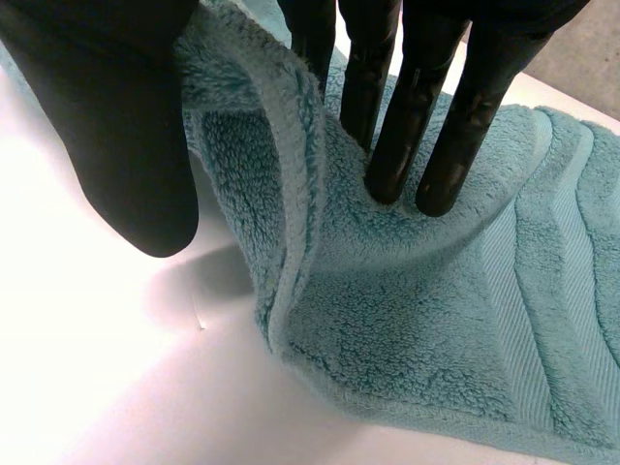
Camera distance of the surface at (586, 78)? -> Estimated at 21 in.
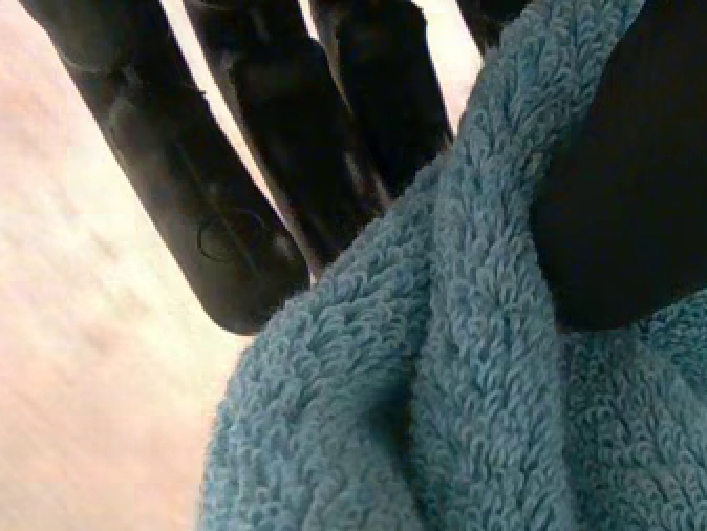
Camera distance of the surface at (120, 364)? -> Estimated at 25 in.
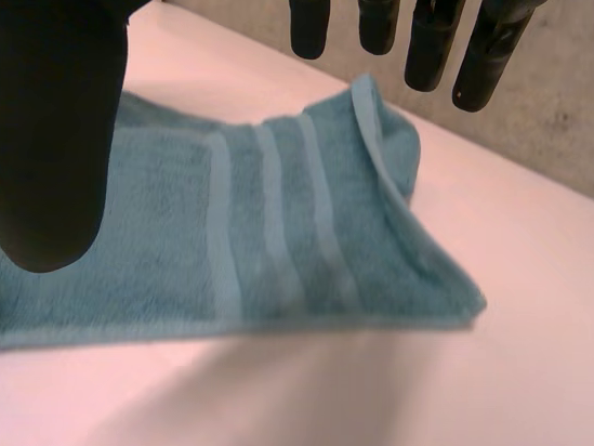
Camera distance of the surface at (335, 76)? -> Estimated at 28 in.
